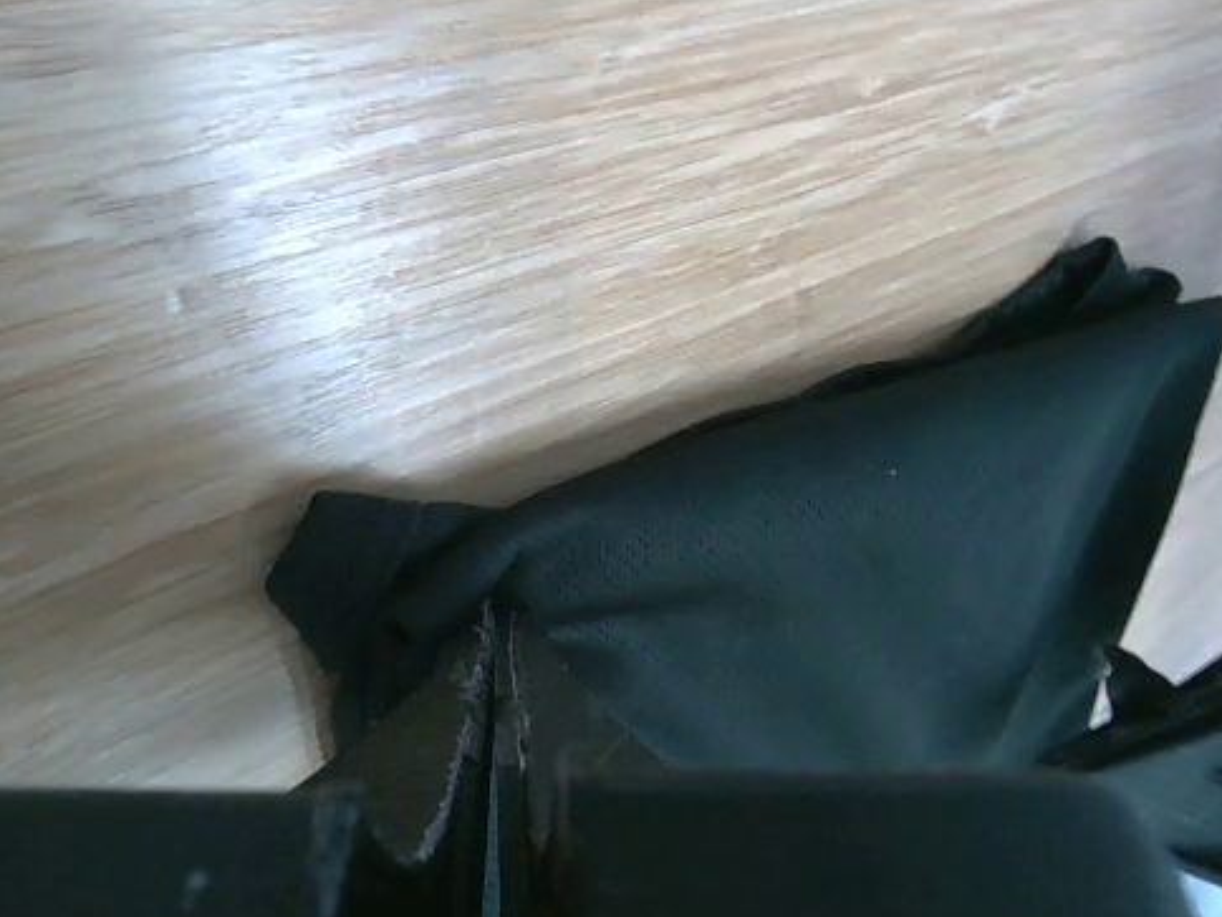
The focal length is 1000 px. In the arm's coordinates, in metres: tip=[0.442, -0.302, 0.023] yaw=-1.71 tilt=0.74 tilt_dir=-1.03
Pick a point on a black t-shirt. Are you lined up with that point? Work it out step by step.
Black t-shirt: at (872, 577)
Where the gripper would land if lowered vertically: (477, 612)
Gap right in the picture ≈ 0.085 m
Gap up in the picture ≈ -0.015 m, ignoring height (the point only appears above the landing spot because of the viewpoint)
Picture right, in the arm's axes = (cos(yaw), sin(yaw)) = (cos(-1.71), sin(-1.71)) = (-0.139, -0.990)
Picture up, in the arm's axes = (-sin(yaw), cos(yaw)) = (0.990, -0.139)
Move = gap right · picture right + gap up · picture up = 0.085 · (-0.139, -0.990) + (-0.015) · (0.990, -0.139) = (-0.027, -0.082) m
Goal = tip + move = (0.442, -0.302) + (-0.027, -0.082) = (0.415, -0.384) m
Distance to move = √((-0.027)² + (-0.082)²) = 0.086 m
Lined up (within 0.02 m)? 0.086 ≥ 0.02, so no
